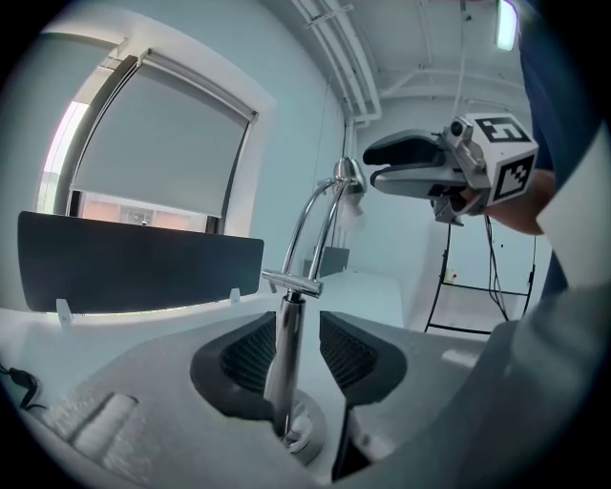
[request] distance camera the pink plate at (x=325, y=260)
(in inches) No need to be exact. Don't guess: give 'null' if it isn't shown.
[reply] null
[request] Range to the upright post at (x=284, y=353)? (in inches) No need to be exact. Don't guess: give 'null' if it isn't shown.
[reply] About 5 inches.
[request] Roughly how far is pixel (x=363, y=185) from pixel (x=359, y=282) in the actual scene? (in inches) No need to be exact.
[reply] About 42 inches.
